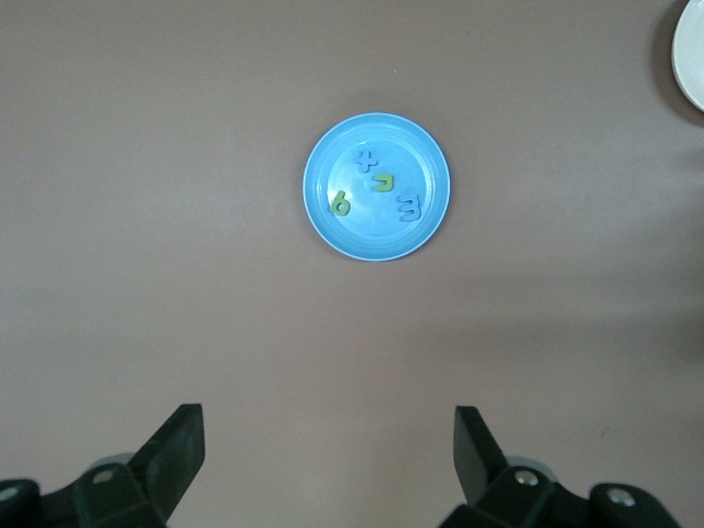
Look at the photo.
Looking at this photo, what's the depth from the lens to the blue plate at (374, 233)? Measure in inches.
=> 23.7 in
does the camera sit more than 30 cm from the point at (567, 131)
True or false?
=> True
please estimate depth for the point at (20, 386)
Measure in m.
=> 0.654 m
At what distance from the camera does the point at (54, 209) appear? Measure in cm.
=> 62.8 cm
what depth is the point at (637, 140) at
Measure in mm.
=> 579 mm
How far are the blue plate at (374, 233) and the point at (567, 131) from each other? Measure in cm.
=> 30.0 cm
